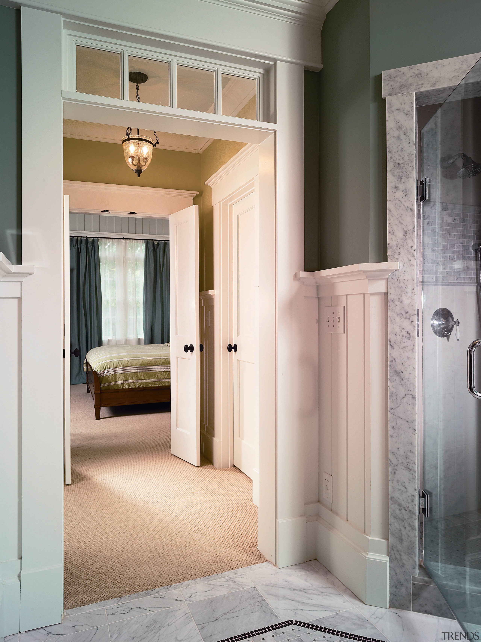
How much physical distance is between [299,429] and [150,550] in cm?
103

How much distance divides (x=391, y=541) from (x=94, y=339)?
7.28m

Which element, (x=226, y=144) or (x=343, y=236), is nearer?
(x=343, y=236)

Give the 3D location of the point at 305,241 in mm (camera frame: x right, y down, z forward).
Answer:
(333, -406, 2270)

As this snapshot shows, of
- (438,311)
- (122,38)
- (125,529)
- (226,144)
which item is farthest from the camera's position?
(226,144)

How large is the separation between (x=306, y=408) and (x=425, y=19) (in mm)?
1774

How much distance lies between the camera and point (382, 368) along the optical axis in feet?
6.14

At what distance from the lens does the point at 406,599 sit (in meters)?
1.81

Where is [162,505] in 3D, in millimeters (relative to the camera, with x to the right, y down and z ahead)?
(-511, 1210, 2908)

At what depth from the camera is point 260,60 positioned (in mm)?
2146

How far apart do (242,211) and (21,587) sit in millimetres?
2659

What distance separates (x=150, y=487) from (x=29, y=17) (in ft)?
9.26

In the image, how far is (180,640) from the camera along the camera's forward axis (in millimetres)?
1663

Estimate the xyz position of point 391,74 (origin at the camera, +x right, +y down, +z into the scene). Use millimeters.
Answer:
(623, -1018, 1834)

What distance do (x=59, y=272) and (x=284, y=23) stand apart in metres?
1.60

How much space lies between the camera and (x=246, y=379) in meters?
3.38

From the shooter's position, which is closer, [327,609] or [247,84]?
[327,609]

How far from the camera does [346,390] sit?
80.5 inches

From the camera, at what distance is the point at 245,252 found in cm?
339

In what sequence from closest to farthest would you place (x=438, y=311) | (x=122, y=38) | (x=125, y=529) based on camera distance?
(x=438, y=311), (x=122, y=38), (x=125, y=529)

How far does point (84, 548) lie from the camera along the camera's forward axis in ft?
7.75

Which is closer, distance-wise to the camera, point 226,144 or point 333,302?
point 333,302

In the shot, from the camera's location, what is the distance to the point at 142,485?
325 cm
